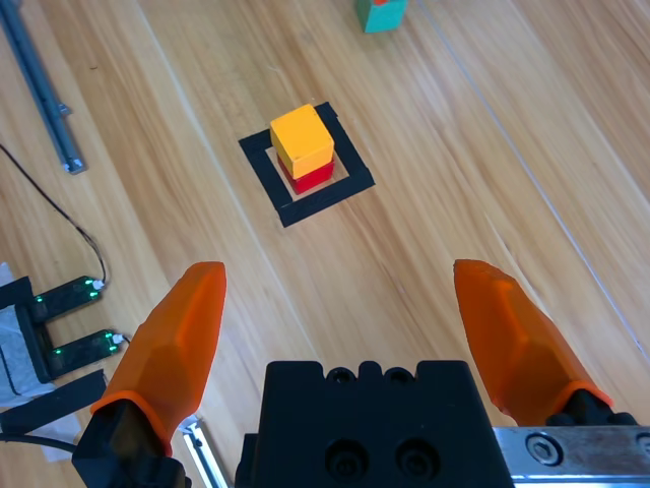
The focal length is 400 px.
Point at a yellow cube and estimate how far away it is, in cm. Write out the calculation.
Position in the image: (303, 142)
Opposite edges: (288, 113), (316, 167)
Size in the image = sqrt((316 - 288)**2 + (167 - 113)**2) = 61 px
Actual size ~ 5.0 cm
Distance from the camera = focal length * actual size / size in the image = 400 * 5.0 / 61 = 32.8 cm
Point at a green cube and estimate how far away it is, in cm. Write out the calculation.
Position in the image: (378, 17)
Opposite edges: (359, 16), (402, 16)
Size in the image = 402 - 359 = 43 px
Actual size ~ 4.7 cm
Distance from the camera = focal length * actual size / size in the image = 400 * 4.7 / 43 = 43.7 cm
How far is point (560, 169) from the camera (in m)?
0.42
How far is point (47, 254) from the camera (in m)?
0.36
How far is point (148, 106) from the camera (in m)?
0.40
